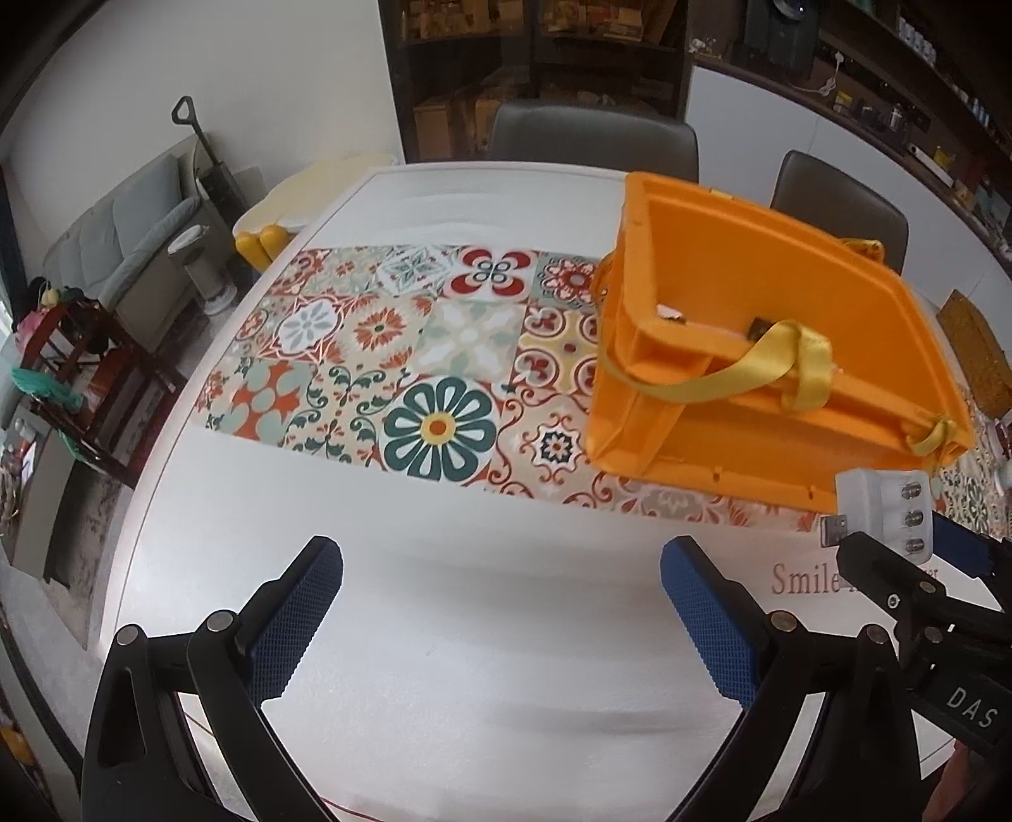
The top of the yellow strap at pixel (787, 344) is 15.8 cm above the table.
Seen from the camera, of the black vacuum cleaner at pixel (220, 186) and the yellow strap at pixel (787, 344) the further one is the black vacuum cleaner.
